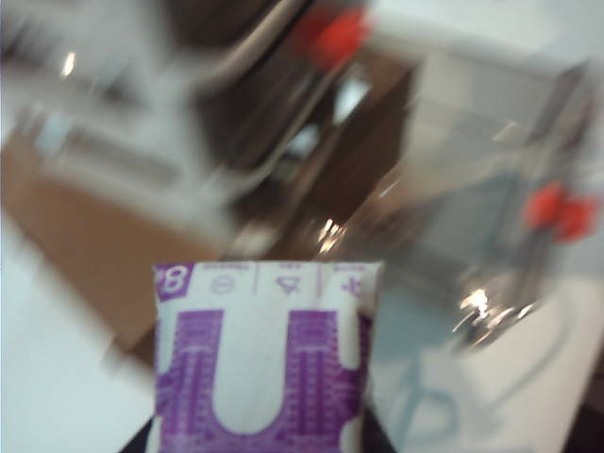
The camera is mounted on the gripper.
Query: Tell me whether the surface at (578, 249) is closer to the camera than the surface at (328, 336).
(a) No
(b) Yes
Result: a
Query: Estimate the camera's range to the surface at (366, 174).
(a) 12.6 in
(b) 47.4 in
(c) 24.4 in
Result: a
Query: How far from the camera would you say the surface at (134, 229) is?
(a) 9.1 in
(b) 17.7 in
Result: a
